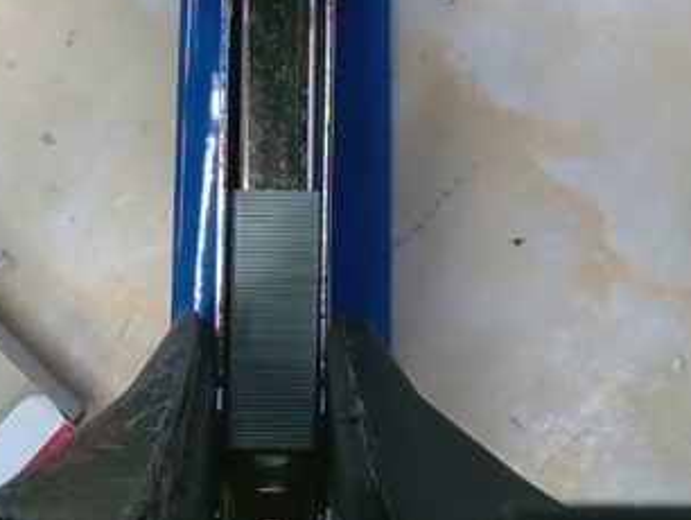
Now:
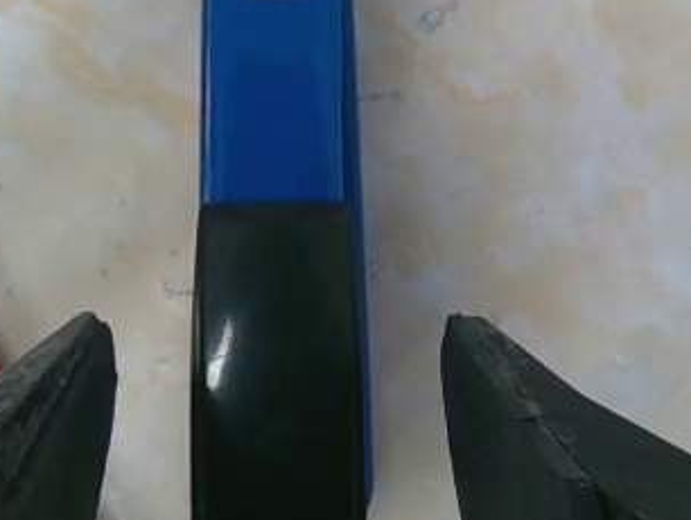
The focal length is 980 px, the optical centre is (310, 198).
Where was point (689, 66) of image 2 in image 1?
out of view
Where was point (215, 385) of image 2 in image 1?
moved
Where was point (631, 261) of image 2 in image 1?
out of view
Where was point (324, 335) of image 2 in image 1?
moved
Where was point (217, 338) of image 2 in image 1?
moved
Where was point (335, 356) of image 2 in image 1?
moved
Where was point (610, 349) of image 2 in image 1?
out of view
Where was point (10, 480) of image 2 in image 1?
on the gripper
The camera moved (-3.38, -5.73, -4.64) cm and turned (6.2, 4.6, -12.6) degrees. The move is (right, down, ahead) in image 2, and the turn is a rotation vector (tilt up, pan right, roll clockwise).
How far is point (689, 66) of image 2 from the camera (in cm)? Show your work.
Same point in image 1: out of view, so can't triangulate
Estimated depth ~ 21.7 cm
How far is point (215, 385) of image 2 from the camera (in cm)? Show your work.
Same point in image 1: it moved, so can't triangulate
Estimated depth ~ 15.2 cm
